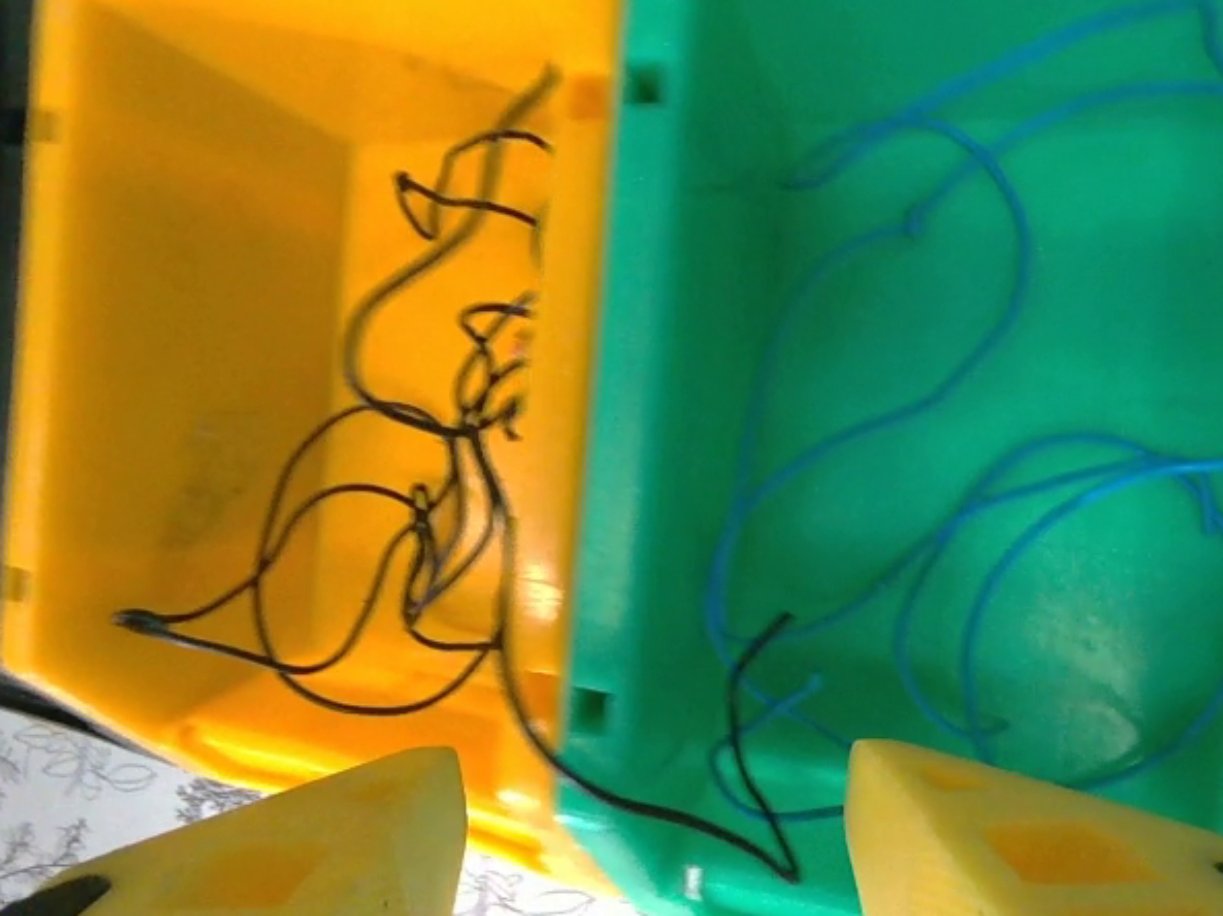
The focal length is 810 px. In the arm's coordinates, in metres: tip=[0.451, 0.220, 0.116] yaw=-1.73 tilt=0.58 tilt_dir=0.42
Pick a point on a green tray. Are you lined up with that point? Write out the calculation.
Green tray: pixel (1155, 335)
Spot straight below the gripper: (791, 644)
Offset right in the image: about 0.074 m
Offset up in the image: about 0.064 m
Image right, in the arm's axes = (cos(yaw), sin(yaw)) = (cos(-1.73), sin(-1.73)) = (-0.159, -0.987)
Image up, in the arm's axes = (-sin(yaw), cos(yaw)) = (0.987, -0.159)
Move = offset right * image right + offset up * image up = 0.074 * (-0.159, -0.987) + 0.064 * (0.987, -0.159) = (0.051, -0.083) m
Goal = tip + move = (0.451, 0.220) + (0.051, -0.083) = (0.502, 0.137) m
Distance to move = sqrt(0.051^2 + (-0.083)^2) = 0.097 m
Lined up (within 0.02 m)? 0.097 >= 0.02, so no
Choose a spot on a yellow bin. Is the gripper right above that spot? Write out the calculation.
Yellow bin: pixel (223, 124)
Spot straight below the gripper: (791, 644)
Offset right in the image: about -0.115 m
Offset up in the image: about 0.119 m
Image right, in the arm's axes = (cos(yaw), sin(yaw)) = (cos(-1.73), sin(-1.73)) = (-0.159, -0.987)
Image up, in the arm's axes = (-sin(yaw), cos(yaw)) = (0.987, -0.159)
Move = offset right * image right + offset up * image up = -0.115 * (-0.159, -0.987) + 0.119 * (0.987, -0.159) = (0.136, 0.095) m
Goal = tip + move = (0.451, 0.220) + (0.136, 0.095) = (0.587, 0.315) m
Distance to move = sqrt(0.136^2 + 0.095^2) = 0.166 m
Lined up (within 0.02 m)? 0.166 >= 0.02, so no
